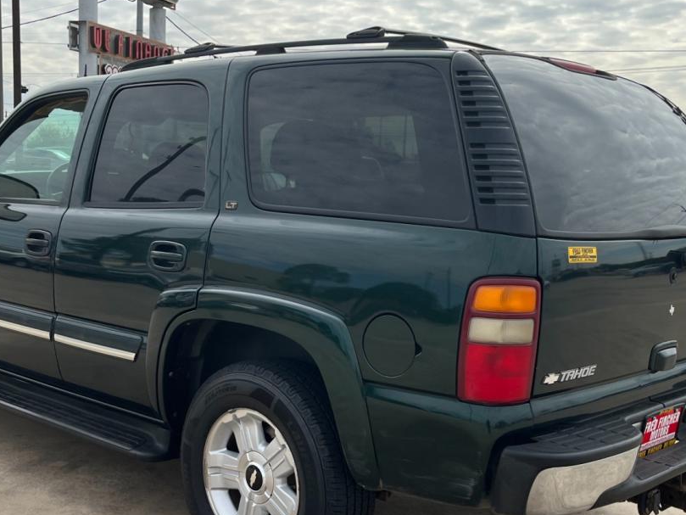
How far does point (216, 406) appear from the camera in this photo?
118 inches

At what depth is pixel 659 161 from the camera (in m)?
3.10

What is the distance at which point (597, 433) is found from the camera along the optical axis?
259 cm

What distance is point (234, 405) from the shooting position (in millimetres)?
2944

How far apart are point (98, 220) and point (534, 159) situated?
1842mm

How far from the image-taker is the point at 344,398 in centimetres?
265

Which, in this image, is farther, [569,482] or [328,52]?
[328,52]

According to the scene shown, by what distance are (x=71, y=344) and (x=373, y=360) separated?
5.34 ft

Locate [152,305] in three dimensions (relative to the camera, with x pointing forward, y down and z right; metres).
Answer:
(3.24, 0.19, -0.73)

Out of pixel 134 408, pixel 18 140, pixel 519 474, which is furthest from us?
pixel 18 140

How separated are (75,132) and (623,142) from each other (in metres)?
2.37

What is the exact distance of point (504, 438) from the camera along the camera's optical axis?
2.47 m

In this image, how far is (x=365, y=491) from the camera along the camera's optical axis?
280 cm

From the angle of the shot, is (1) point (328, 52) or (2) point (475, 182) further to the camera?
(1) point (328, 52)

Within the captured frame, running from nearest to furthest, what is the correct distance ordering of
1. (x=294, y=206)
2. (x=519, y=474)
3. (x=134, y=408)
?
(x=519, y=474)
(x=294, y=206)
(x=134, y=408)

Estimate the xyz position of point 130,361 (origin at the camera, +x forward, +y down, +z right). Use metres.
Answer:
(3.37, 0.42, -0.85)

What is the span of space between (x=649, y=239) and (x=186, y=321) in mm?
1632

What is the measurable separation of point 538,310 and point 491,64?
0.85 metres

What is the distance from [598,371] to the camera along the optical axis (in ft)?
8.83

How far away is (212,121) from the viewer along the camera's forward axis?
328 cm

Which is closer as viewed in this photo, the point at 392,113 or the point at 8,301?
the point at 392,113

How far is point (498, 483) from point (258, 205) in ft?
4.18

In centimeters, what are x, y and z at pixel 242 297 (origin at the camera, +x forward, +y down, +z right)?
(290, 14, -34)
